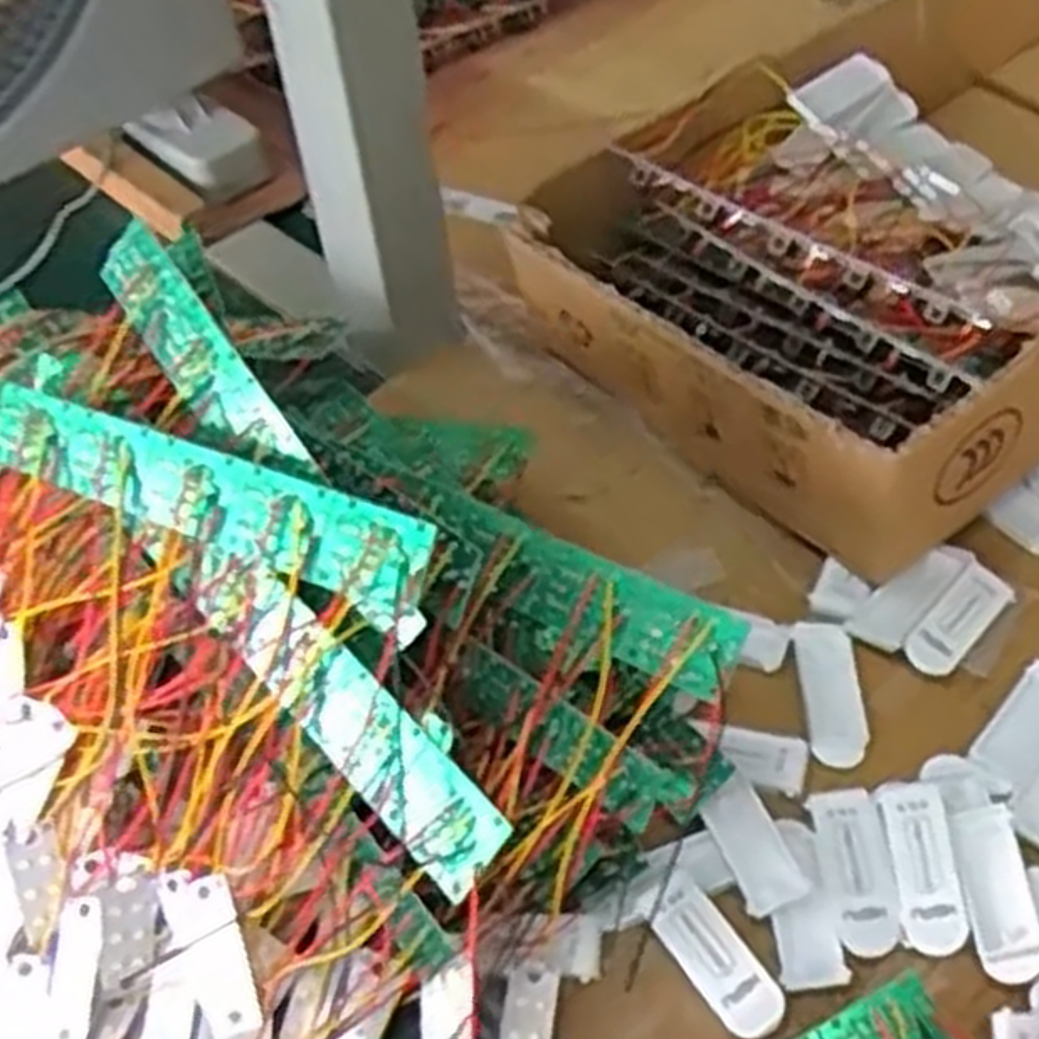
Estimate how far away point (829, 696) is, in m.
0.47
